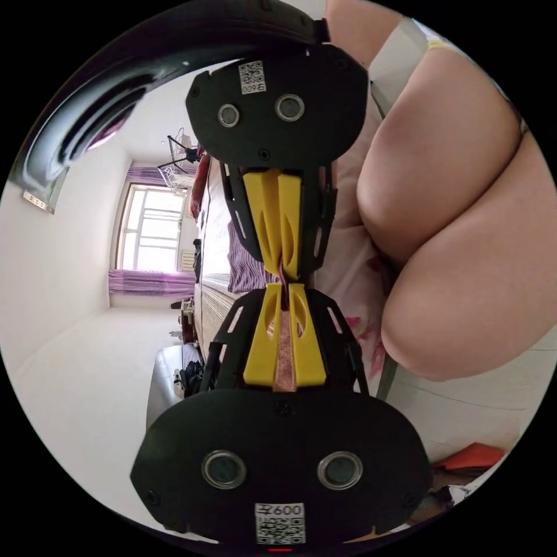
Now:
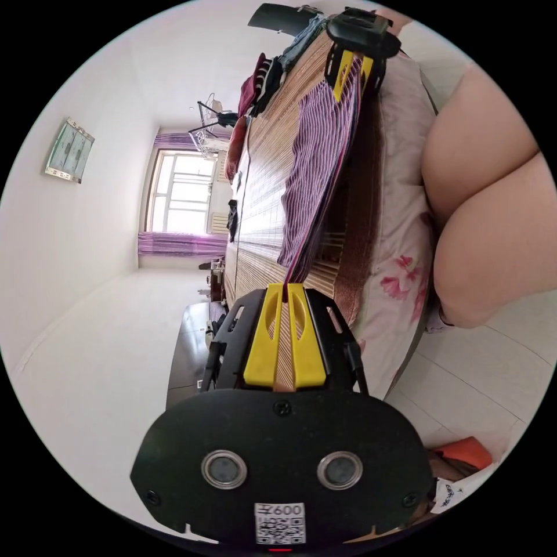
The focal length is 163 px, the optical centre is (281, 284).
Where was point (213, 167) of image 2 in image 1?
[183, 203]
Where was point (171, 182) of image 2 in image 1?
[141, 218]
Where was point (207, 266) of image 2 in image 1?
[178, 305]
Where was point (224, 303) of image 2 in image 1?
[197, 345]
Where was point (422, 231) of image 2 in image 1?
[371, 281]
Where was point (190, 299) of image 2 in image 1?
[162, 341]
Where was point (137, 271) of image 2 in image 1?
[108, 311]
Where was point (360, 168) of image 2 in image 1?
hidden
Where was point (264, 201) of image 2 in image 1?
[218, 245]
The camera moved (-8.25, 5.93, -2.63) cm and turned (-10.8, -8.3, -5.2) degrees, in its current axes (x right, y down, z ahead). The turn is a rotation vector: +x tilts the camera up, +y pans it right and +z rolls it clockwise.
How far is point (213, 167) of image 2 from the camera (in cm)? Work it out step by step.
In image 1: (183, 203)
Lens distortion: too large to triangulate
Depth by eye: about 322.8 cm
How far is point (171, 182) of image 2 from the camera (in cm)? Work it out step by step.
In image 1: (141, 218)
Lens distortion: too large to triangulate
Depth by eye: about 309.6 cm
